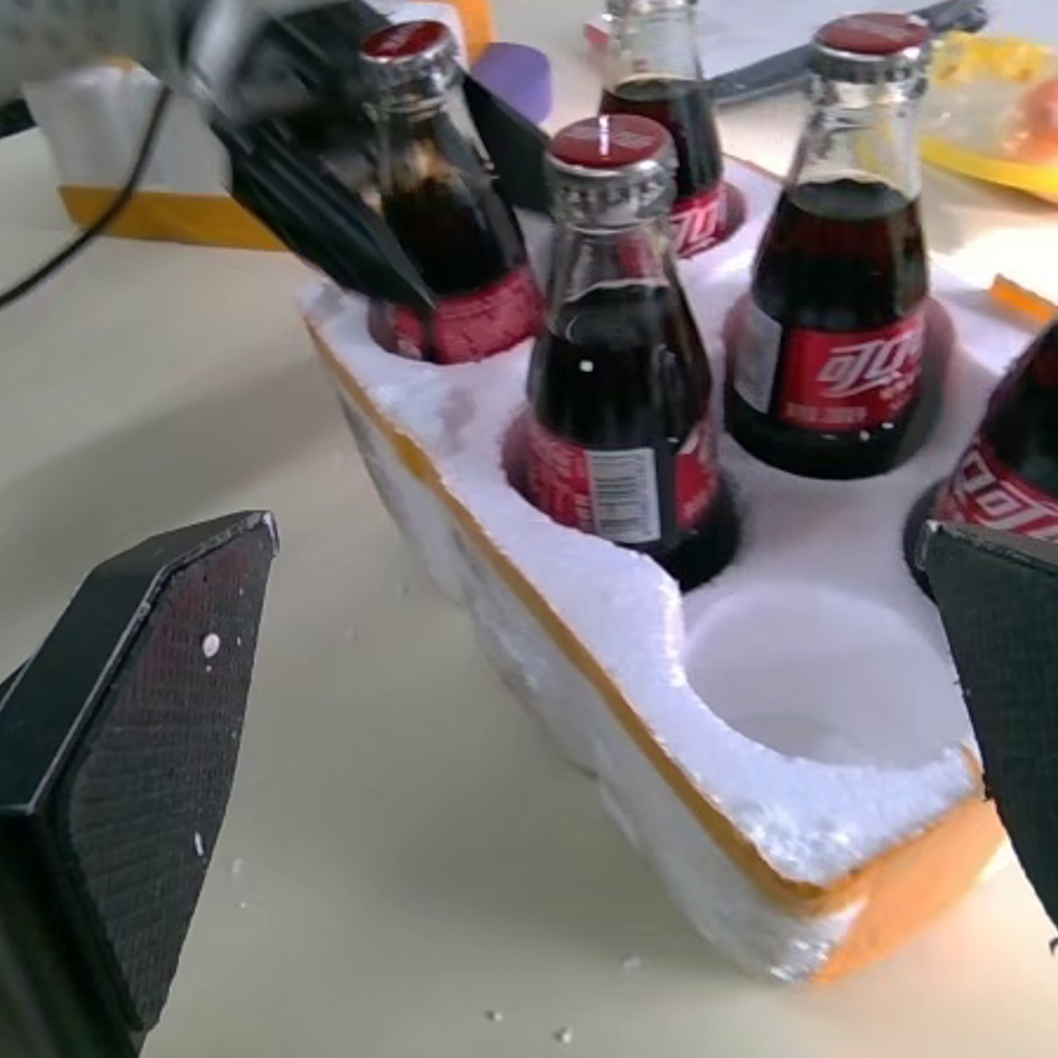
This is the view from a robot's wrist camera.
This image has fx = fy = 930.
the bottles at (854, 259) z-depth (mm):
229
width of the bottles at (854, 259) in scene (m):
0.04
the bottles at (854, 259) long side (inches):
5
